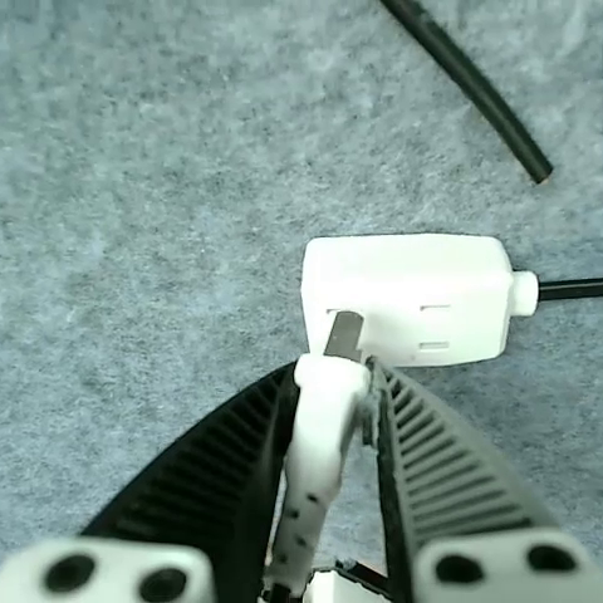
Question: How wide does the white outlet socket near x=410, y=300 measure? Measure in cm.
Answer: 3.3

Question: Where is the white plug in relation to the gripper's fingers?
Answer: The white plug is held between the two gripper fingers.

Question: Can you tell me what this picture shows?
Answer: A gripper with black ribbed fingers holds a white plug with metal prongs over a white outlet block on a mottled grey-blue surface.

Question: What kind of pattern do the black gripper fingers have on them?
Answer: Parallel ridges

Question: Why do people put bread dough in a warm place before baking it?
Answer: The warmth helps the yeast make the dough rise.

